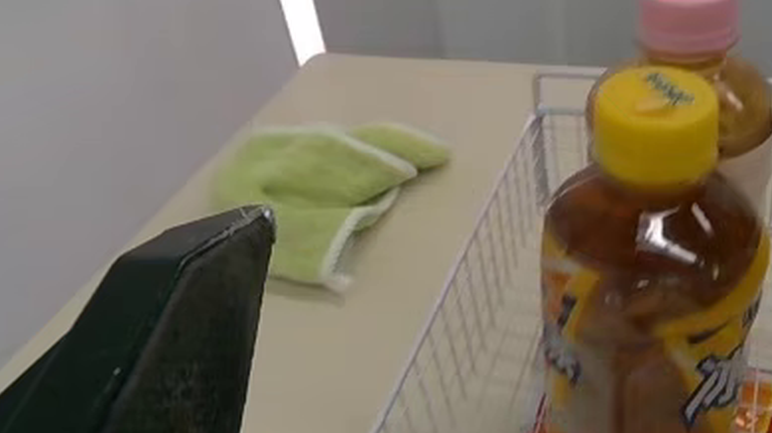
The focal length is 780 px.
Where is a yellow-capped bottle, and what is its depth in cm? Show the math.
Pixel: (655, 247)
Edges: (542, 281), (754, 318)
Apparent size = sqrt((754 - 542)**2 + (318 - 281)**2) = 215 px
True size ~ 5.7 cm
Distance from the camera = focal length * true size / apparent size = 780 * 5.7 / 215 = 20.7 cm
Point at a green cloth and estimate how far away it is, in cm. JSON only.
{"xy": [328, 181], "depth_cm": 61.0}
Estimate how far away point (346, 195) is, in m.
0.611
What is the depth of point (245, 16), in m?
0.946
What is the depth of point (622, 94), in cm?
19.4
